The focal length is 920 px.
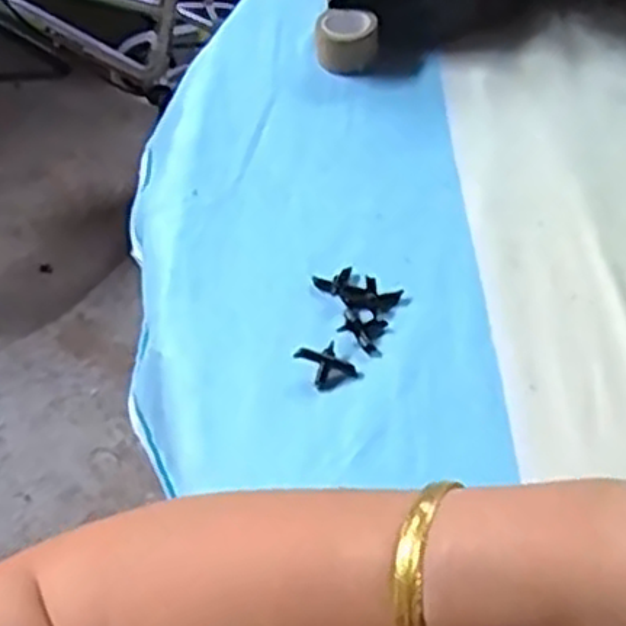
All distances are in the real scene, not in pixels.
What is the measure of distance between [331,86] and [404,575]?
0.360m

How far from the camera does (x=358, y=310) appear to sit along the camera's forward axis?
1.389ft

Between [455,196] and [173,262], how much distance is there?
14.8 cm

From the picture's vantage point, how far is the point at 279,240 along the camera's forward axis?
0.462 metres

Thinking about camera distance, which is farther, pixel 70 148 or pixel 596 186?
pixel 70 148

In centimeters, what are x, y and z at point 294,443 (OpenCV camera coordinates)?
(-0.7, 5.3, 38.3)

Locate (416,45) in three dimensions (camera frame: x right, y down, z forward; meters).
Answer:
(0.063, -0.162, 0.550)

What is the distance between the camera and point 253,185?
1.619 ft

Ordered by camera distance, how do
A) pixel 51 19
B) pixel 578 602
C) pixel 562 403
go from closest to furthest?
1. pixel 578 602
2. pixel 562 403
3. pixel 51 19

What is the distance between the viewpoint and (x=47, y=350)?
1.581 metres

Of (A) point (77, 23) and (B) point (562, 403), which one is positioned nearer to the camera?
(B) point (562, 403)

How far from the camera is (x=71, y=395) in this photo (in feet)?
5.165

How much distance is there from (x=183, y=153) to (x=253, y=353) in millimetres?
155

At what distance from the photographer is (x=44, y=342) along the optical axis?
1.587 metres

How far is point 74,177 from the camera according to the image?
1.952 meters

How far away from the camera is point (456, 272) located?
439 millimetres

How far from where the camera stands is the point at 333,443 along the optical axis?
381mm

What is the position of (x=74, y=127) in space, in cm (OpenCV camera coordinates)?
(-52.0, -40.7, 203.2)

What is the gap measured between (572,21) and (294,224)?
0.251m

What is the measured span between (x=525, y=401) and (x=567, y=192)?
133mm

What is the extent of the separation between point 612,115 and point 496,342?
0.592 ft

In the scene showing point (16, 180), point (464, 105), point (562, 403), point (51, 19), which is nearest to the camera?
point (562, 403)

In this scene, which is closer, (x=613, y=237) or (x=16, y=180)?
(x=613, y=237)
